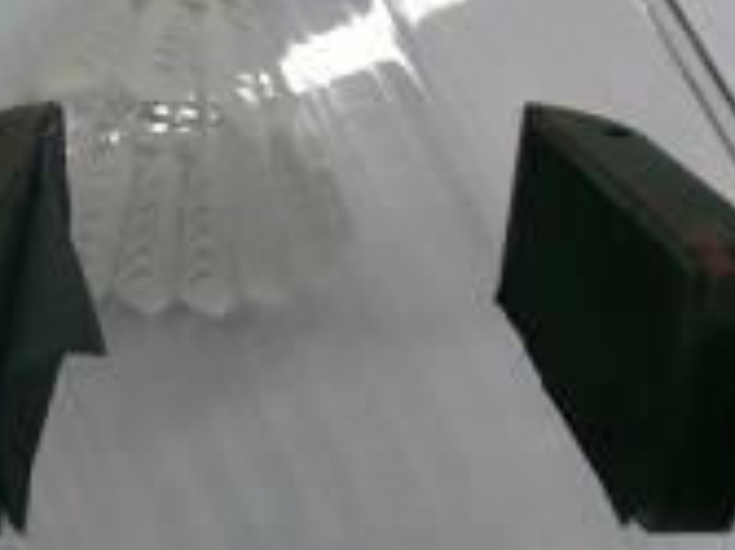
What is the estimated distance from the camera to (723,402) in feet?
0.29

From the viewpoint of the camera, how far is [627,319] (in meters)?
0.10

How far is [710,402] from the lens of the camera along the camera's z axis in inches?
3.50

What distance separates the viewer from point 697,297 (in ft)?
0.28
